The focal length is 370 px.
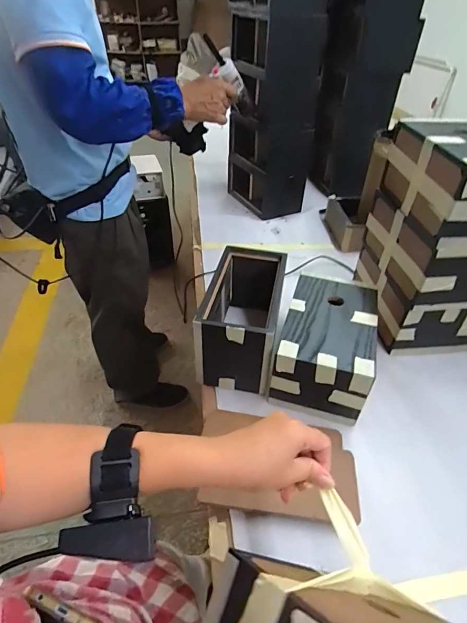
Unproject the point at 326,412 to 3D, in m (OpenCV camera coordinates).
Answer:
(0.136, 0.149, 0.531)

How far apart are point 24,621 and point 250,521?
27.4 cm

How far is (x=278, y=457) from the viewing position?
0.306 meters

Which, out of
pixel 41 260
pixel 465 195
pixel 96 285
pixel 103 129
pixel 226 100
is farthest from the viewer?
pixel 41 260

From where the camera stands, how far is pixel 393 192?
24.05 inches

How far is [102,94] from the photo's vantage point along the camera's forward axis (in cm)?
67.0

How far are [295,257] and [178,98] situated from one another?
407 mm

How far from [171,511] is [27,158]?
1.033m

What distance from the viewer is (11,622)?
0.196m

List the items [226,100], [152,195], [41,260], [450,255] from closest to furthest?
1. [450,255]
2. [226,100]
3. [152,195]
4. [41,260]

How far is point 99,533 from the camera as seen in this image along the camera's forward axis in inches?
10.96

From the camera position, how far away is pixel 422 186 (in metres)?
0.532

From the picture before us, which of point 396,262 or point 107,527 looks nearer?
point 107,527

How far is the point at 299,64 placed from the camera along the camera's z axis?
2.621 ft

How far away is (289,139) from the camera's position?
93.4 cm

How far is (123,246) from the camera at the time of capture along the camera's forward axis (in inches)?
38.07

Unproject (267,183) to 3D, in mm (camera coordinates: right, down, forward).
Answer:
(96, -356, 1030)

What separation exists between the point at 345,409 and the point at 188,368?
1.031m

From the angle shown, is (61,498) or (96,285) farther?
(96,285)

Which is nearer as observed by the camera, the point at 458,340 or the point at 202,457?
the point at 202,457

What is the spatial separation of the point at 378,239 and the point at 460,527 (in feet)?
1.501

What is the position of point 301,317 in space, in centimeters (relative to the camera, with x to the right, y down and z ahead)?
(10.3, 0.9, 54.9)

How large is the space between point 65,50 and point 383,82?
764 millimetres
